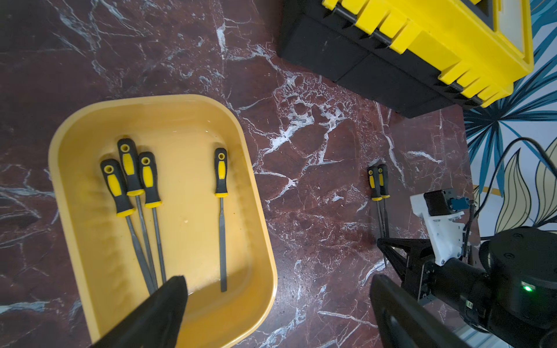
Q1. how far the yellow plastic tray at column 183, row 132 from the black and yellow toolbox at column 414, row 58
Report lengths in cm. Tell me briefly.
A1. 31.7 centimeters or so.

